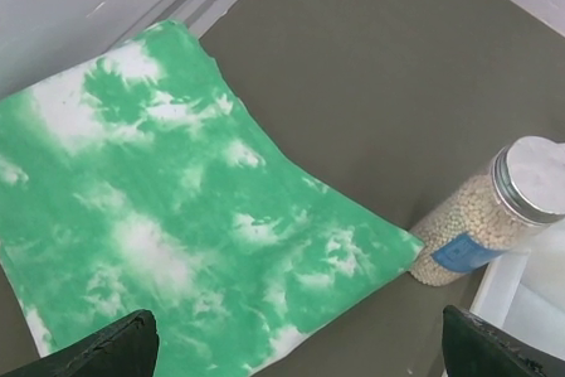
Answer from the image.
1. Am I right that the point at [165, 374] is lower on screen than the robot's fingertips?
yes
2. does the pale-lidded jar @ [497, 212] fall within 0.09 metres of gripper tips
no
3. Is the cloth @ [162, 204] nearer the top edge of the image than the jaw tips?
yes
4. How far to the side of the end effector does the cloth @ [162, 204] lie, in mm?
left by 100
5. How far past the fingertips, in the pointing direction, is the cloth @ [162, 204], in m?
0.180
